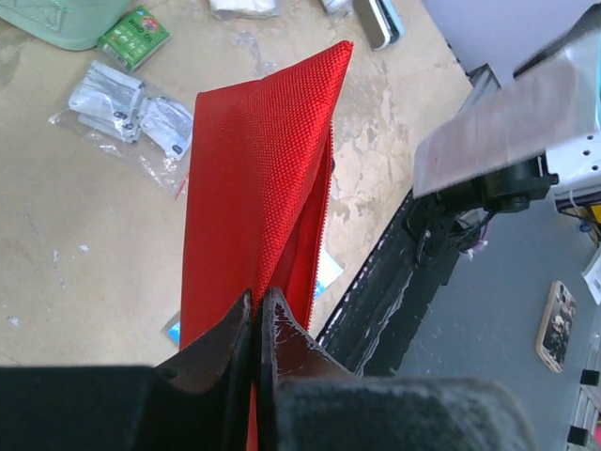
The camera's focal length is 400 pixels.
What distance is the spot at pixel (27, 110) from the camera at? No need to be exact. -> 31 centimetres
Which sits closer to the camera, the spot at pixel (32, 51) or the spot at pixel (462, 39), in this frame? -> the spot at pixel (32, 51)
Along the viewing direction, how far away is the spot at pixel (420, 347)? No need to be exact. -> 51 centimetres
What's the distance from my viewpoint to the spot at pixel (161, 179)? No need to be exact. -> 36 centimetres
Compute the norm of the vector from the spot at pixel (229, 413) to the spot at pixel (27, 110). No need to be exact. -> 34 centimetres
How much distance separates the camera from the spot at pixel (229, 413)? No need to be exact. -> 6 centimetres
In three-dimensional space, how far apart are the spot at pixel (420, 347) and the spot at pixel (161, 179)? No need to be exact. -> 37 centimetres
